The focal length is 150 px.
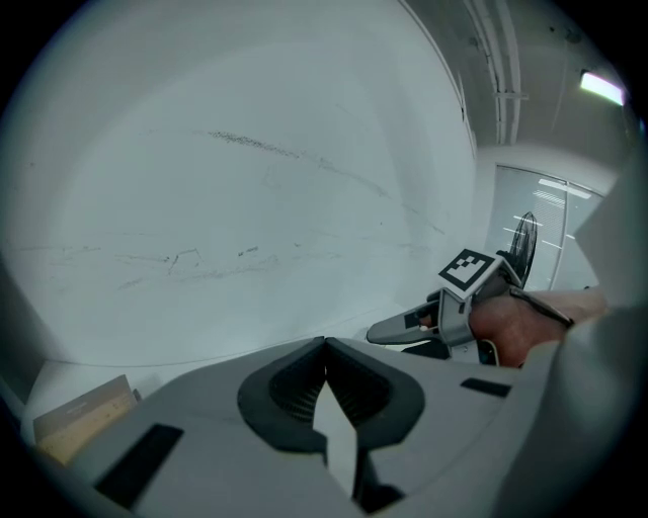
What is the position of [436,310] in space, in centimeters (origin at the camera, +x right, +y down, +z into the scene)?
(14.0, 6.4, 16.0)

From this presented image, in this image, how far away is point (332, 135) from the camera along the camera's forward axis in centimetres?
18.5

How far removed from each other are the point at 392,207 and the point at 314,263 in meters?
0.23

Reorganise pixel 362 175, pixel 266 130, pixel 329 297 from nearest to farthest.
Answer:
pixel 266 130
pixel 362 175
pixel 329 297

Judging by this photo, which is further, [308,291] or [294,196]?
[308,291]

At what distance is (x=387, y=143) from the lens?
0.25m

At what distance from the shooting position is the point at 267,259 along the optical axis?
19.1 centimetres

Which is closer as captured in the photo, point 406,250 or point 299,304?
point 299,304

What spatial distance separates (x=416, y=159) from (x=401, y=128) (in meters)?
0.10

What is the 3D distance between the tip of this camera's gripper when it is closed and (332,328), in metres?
0.24

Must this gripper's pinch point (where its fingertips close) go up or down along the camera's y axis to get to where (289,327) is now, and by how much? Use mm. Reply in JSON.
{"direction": "down", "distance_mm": 66}

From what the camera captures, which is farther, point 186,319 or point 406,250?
point 406,250

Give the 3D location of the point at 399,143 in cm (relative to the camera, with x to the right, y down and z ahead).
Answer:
(16.9, -26.1, 27.4)

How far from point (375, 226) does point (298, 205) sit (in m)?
0.18

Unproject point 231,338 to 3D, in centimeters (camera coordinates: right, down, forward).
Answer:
(-13.6, 11.7, 19.0)

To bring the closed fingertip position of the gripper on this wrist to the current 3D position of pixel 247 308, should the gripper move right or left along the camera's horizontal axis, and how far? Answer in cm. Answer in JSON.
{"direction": "left", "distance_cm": 11.4}

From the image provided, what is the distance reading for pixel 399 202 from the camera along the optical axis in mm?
333

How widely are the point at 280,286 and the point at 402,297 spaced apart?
0.50 meters

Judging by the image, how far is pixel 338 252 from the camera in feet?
0.86

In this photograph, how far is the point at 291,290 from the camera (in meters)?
0.23

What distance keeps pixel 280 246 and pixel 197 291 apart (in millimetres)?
117

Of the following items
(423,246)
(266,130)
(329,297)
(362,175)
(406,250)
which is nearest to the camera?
(266,130)

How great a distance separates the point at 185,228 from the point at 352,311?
1.153ft

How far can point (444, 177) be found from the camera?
1.652 ft

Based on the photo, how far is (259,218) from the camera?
0.17m

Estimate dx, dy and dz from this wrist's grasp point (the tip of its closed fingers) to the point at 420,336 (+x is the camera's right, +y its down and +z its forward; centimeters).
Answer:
(11.1, 4.2, 4.8)

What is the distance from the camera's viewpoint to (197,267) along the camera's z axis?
14.2 cm
